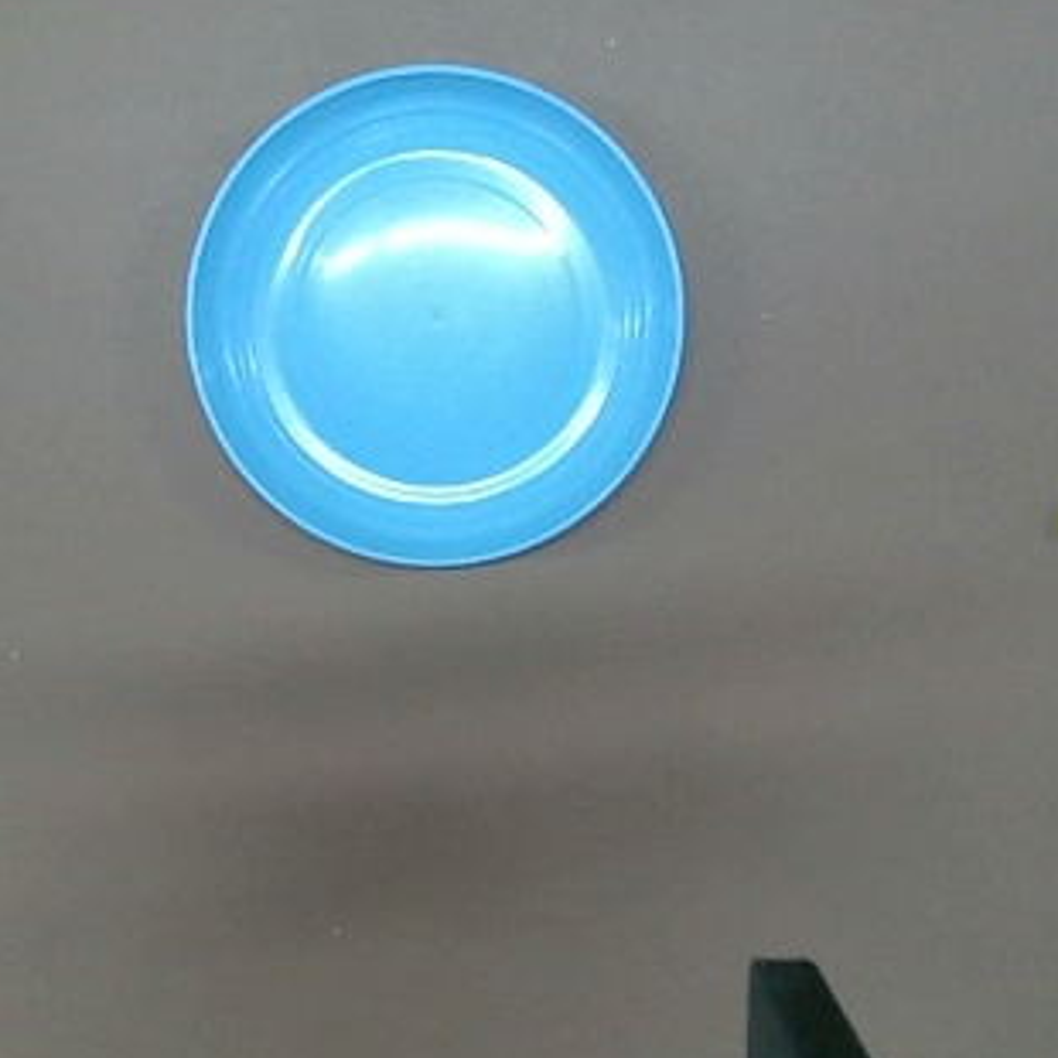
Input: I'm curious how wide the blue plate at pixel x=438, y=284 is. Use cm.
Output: Close to 19.5 centimetres.
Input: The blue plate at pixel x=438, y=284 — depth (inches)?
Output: Maybe 21.2 inches.
